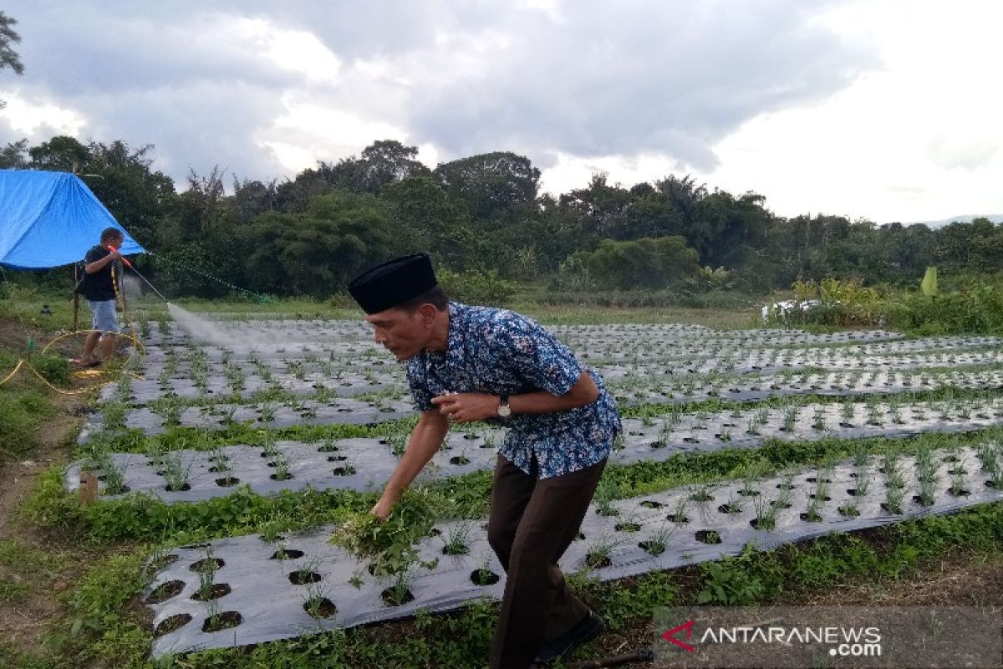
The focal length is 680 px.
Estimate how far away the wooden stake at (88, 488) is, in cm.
379.9
